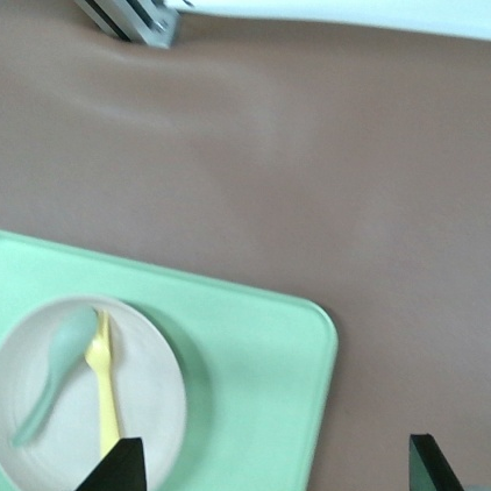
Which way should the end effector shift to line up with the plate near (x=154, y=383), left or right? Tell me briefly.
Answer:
To reach the plate near (x=154, y=383), the hand has to go left.
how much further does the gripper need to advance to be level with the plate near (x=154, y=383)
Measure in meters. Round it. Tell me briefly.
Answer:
Looking down the gripper's axis, the fingertips are behind the plate near (x=154, y=383) by 0.24 m.
